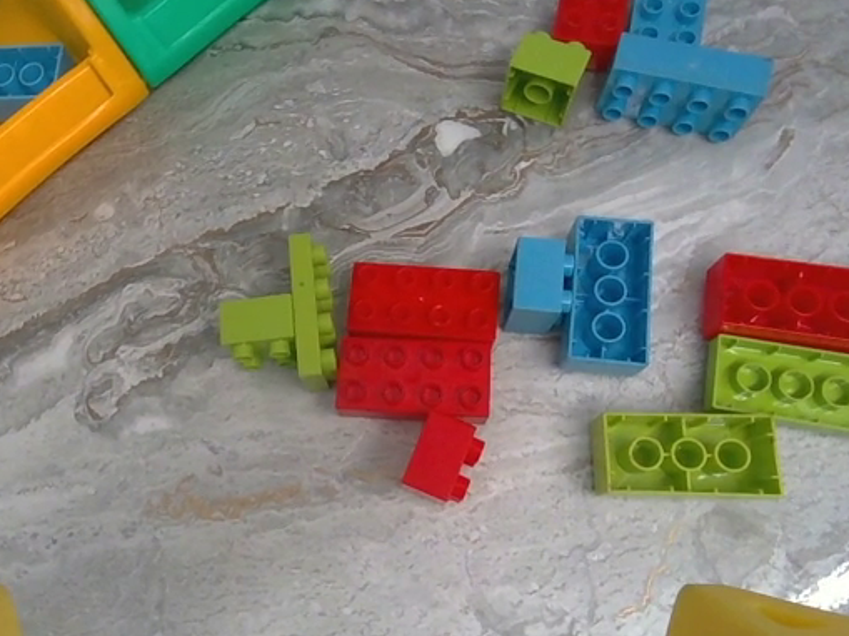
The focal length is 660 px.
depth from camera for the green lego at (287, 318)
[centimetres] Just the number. 27.4
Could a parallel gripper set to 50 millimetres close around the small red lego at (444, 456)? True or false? true
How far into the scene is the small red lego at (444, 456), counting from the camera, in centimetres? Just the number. 25.3
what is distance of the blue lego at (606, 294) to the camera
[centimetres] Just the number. 27.7
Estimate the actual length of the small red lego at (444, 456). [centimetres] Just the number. 3.2
